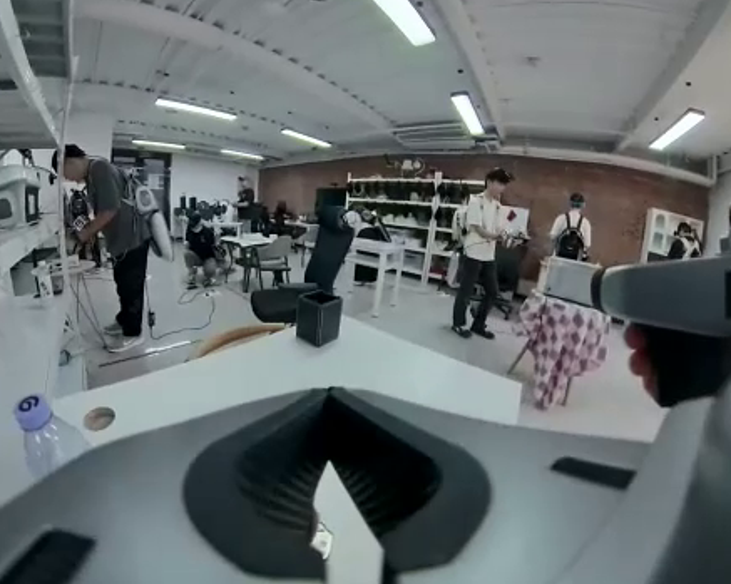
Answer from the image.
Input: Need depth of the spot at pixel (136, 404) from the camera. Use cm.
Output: 31.5
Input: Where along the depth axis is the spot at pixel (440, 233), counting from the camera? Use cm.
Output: 418.3
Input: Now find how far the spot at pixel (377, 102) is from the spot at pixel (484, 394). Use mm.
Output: 3805
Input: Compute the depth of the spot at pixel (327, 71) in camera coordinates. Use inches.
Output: 86.9
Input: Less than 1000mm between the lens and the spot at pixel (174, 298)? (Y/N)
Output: N
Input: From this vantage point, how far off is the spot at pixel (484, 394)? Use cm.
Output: 52.8
